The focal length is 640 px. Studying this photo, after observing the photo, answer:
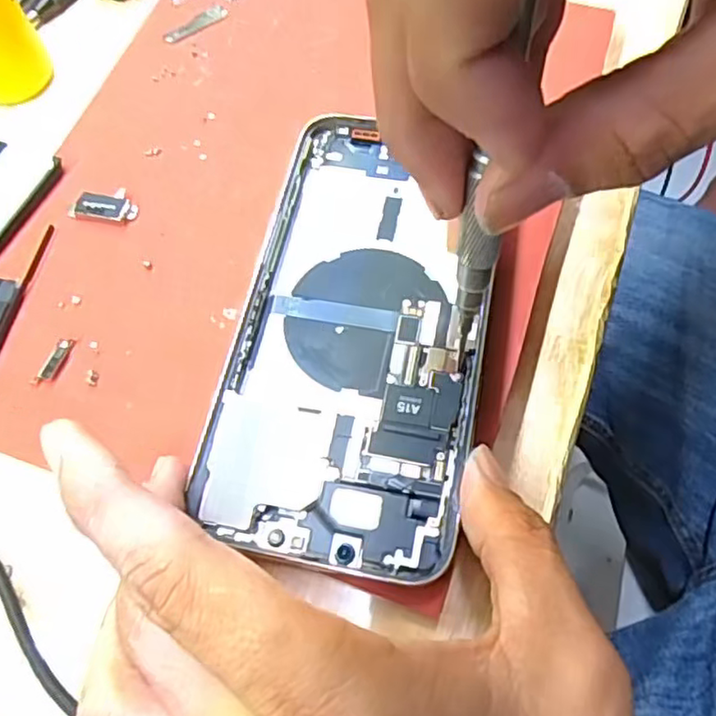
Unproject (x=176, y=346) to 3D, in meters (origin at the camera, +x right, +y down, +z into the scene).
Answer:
(-0.061, -0.004, 0.213)

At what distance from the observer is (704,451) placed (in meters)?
0.381

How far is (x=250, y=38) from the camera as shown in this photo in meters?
0.275

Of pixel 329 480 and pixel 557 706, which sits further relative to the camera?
pixel 329 480

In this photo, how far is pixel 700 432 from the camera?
1.260 feet

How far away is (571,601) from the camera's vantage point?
14.4 centimetres

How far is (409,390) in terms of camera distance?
19.2 centimetres

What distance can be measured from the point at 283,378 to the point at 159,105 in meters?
0.137

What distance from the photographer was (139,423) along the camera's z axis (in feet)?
0.659

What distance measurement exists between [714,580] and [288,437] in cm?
27.8

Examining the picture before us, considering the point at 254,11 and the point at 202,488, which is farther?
the point at 254,11

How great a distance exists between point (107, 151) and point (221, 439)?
13.4cm

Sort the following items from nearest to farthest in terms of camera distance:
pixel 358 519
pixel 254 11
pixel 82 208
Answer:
pixel 358 519, pixel 82 208, pixel 254 11

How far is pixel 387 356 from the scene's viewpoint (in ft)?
0.665

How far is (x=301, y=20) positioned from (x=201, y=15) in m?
0.045

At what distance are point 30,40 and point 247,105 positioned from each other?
0.099 meters

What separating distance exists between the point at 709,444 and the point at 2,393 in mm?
369

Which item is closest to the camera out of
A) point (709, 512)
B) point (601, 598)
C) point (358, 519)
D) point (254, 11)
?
point (358, 519)

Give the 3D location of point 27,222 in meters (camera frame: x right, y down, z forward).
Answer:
(-0.123, -0.050, 0.238)

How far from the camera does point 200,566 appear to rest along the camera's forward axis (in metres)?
0.122

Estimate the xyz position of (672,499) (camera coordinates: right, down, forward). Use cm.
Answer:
(19.2, 8.7, 39.1)

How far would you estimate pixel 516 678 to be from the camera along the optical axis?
130mm

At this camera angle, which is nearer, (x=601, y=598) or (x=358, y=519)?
(x=358, y=519)
